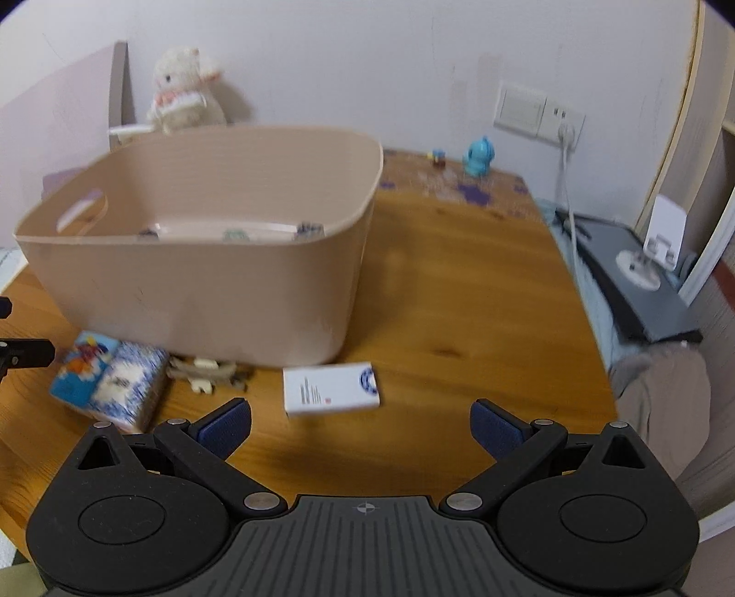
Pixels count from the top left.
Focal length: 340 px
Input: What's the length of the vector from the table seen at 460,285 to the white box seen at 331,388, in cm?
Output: Roughly 17.2 centimeters
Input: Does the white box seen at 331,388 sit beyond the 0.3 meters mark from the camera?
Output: Nope
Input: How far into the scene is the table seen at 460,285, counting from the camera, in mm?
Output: Roughly 319 millimeters
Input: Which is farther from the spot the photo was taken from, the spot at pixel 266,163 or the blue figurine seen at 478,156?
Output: The blue figurine seen at 478,156
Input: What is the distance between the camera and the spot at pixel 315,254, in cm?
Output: Roughly 15.4 centimeters
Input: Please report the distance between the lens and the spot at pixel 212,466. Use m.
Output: Roughly 0.067 meters
